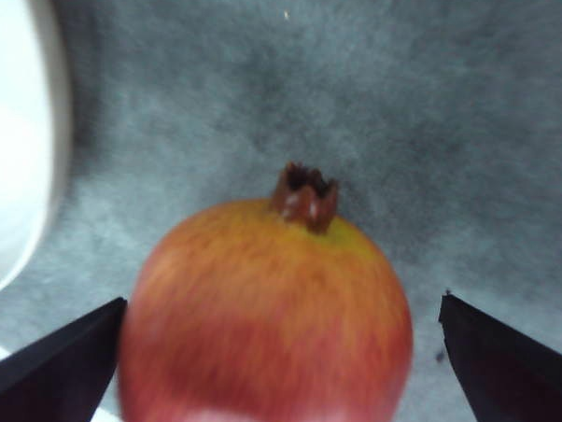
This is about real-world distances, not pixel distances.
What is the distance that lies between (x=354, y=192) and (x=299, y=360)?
66mm

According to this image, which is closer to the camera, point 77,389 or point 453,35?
point 77,389

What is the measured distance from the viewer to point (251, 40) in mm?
130

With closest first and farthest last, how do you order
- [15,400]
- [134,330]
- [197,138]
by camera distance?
[15,400] < [134,330] < [197,138]

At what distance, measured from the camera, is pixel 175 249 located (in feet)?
0.342

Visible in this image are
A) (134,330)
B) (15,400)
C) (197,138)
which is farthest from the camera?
(197,138)

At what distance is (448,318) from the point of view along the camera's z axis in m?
0.110

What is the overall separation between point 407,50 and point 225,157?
0.067m

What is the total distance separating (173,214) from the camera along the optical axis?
0.163m

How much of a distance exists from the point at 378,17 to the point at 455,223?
64 mm

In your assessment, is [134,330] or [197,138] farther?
[197,138]

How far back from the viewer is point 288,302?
90 millimetres

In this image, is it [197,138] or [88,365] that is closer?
[88,365]

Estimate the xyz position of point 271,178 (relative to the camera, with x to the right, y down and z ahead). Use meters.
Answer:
(-0.003, -0.011, 0.144)

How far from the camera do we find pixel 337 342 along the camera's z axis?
8.8 cm

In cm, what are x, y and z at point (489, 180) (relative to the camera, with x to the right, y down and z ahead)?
(6.0, -0.9, 12.2)

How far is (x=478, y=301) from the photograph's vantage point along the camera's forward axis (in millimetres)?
136

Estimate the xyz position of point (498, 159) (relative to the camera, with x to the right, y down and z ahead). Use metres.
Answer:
(0.061, -0.015, 0.119)

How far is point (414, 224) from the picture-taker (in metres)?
0.134

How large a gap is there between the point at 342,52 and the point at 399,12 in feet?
0.060

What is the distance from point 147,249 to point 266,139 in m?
0.072

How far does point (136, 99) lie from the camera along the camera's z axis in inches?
5.90

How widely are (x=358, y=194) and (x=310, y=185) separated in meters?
0.037
